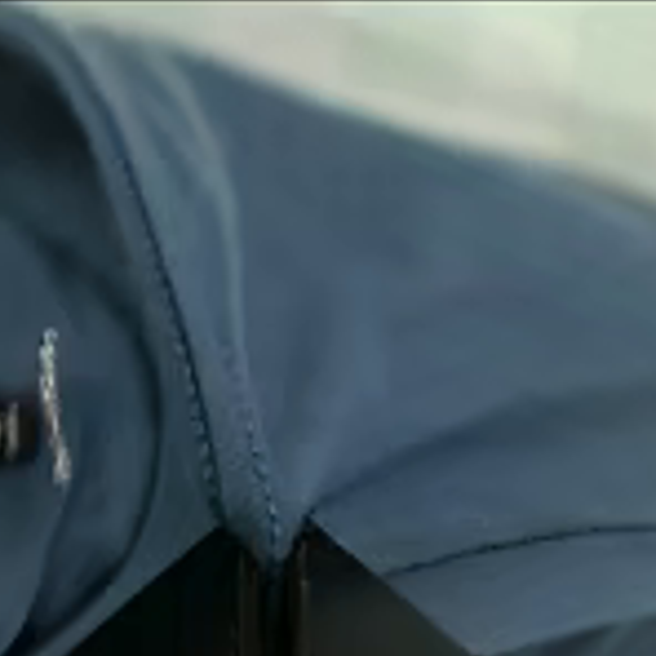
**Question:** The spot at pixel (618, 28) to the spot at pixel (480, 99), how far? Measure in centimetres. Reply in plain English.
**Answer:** It comes to 5.4 cm.

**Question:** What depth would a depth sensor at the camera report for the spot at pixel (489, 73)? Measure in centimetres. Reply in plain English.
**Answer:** I'd say 29.7 cm.

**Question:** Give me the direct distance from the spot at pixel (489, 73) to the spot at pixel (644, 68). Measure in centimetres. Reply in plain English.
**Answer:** ~5.9 cm

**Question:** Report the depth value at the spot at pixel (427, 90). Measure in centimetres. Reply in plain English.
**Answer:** 28.7 cm.

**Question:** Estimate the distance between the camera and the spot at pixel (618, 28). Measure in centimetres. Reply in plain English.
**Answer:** It's roughly 31.9 cm from the lens.

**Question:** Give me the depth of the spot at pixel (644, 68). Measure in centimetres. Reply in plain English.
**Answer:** That's 32.6 cm.

